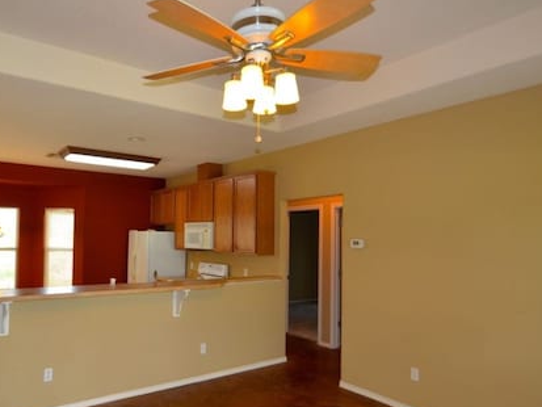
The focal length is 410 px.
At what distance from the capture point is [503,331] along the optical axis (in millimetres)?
3224

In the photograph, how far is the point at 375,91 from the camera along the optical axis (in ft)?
11.6

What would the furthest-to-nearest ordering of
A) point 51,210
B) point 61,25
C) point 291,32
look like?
point 51,210 → point 61,25 → point 291,32

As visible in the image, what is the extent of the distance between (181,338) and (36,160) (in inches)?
137

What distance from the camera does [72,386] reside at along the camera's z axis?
331 centimetres

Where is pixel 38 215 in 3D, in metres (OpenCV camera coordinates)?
(-4.08, 0.21, 6.77)

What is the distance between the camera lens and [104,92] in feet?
10.1

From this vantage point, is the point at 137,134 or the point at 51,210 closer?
the point at 137,134

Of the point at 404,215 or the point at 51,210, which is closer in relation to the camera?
the point at 404,215

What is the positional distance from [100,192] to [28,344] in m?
3.73

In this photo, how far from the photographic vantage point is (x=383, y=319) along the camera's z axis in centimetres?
397

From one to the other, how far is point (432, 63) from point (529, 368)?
2277mm

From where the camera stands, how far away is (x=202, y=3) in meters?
2.46

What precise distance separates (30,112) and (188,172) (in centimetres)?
337

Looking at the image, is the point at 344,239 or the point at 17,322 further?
the point at 344,239

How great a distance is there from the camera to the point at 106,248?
6.53m

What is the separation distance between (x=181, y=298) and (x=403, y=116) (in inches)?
106

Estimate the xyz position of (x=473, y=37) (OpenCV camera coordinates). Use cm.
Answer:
(131, -109, 299)

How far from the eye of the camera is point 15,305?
3043 millimetres

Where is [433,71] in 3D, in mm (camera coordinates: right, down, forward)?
(1142, -932, 3180)

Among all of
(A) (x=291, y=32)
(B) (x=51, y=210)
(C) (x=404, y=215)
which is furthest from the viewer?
(B) (x=51, y=210)

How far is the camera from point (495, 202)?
3336mm

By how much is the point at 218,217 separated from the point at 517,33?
373 cm
